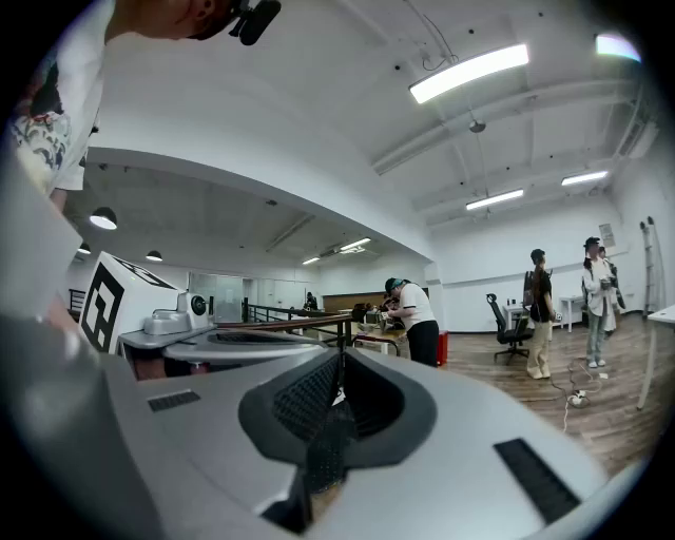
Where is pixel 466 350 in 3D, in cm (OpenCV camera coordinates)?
(251.8, 159.3, 246.1)

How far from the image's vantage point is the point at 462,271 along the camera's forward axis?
3.76 m

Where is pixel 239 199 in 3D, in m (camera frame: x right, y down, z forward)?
(-2.433, -1.726, 3.336)

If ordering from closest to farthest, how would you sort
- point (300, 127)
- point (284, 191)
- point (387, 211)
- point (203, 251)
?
point (284, 191) → point (300, 127) → point (387, 211) → point (203, 251)

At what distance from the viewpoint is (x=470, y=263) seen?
3587 mm

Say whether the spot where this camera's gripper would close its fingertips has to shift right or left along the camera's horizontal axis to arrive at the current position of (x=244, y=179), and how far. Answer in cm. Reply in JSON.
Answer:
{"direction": "left", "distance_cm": 79.0}

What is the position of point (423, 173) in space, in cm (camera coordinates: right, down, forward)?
(167.0, -193.3, 267.2)

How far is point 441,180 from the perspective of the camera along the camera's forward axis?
278.2 centimetres

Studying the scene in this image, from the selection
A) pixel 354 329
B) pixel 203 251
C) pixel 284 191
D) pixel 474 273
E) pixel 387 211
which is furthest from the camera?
pixel 203 251

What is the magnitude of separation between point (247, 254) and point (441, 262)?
22.431 ft

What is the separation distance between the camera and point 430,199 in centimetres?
331.5

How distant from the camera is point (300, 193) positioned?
1.43 m

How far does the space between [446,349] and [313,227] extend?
4554 mm

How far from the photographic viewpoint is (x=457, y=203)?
325.8cm

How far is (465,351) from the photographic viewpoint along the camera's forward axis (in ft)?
8.01

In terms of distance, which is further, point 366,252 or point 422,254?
point 366,252

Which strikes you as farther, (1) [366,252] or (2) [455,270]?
(1) [366,252]

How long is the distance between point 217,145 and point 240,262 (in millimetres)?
5531

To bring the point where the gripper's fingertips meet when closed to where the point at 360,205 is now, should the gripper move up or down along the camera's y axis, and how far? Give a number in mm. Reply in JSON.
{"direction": "up", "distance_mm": 943}

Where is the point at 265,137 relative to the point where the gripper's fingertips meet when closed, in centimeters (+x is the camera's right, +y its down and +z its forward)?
(-71.9, -135.2, 109.8)

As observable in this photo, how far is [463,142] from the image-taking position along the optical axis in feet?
5.92

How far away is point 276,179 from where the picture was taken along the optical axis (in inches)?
50.05

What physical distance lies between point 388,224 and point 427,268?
2.65 m

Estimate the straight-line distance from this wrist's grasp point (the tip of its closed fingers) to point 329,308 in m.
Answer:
5.95

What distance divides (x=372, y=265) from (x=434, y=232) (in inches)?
97.45

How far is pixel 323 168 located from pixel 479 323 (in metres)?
4.99

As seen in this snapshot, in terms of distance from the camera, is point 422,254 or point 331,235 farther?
point 331,235
